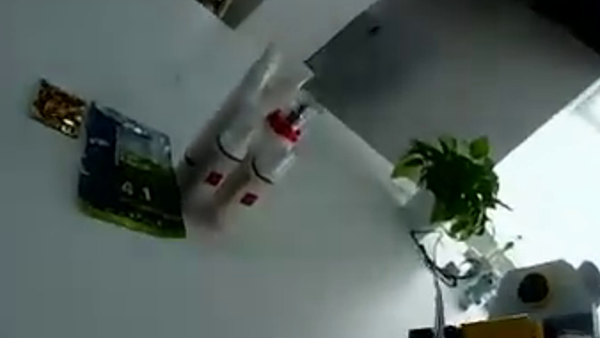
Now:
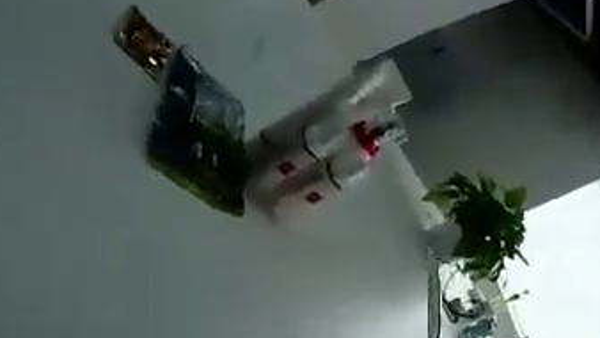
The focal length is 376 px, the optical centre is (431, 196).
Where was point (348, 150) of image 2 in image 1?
[268, 142]
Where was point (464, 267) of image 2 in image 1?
[451, 230]
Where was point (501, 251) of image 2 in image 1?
[481, 204]
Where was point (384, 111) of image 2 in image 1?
[294, 94]
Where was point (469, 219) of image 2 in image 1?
[442, 182]
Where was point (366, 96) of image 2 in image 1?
[267, 85]
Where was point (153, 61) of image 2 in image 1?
[69, 122]
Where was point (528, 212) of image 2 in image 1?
[501, 160]
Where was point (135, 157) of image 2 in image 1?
[71, 211]
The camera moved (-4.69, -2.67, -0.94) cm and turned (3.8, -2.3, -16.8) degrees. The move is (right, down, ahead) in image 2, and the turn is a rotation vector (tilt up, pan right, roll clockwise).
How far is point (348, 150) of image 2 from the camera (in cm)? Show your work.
In image 1: (268, 142)
Lens distortion: too large to triangulate
Estimated depth ≈ 37.1 cm
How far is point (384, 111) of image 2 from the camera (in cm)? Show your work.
In image 1: (294, 94)
Lens distortion: too large to triangulate
Estimated depth ≈ 37.2 cm
